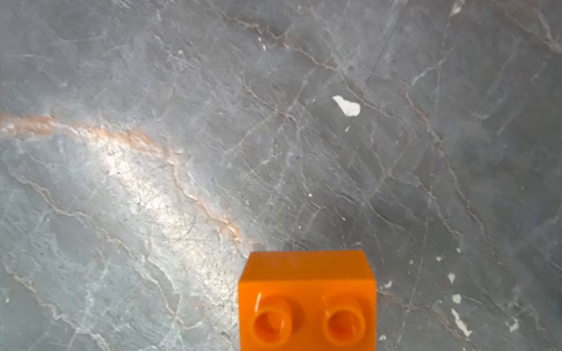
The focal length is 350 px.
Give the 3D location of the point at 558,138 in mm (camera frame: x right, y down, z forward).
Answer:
(112, -14, 132)

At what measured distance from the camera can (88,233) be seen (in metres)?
0.15

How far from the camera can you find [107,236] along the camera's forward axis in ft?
0.48

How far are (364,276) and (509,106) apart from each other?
0.10m

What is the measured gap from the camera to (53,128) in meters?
0.14

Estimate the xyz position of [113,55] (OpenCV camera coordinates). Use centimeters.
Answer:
(-6.4, -4.3, 13.9)

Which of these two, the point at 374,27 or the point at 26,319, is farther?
the point at 26,319

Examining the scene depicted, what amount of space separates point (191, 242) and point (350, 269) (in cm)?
8.2

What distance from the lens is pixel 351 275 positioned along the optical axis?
0.08m

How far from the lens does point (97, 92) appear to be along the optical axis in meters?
0.14

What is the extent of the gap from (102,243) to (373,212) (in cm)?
11.1

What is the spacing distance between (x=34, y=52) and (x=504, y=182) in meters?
0.19

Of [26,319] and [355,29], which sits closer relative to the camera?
[355,29]

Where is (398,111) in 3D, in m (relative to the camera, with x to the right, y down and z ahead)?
(0.047, -0.023, 0.134)

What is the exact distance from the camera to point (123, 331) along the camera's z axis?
0.497 ft

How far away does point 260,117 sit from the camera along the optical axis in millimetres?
138

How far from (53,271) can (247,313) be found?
11.0cm

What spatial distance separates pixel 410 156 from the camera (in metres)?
0.14

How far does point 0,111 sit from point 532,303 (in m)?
0.23

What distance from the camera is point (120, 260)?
148 mm
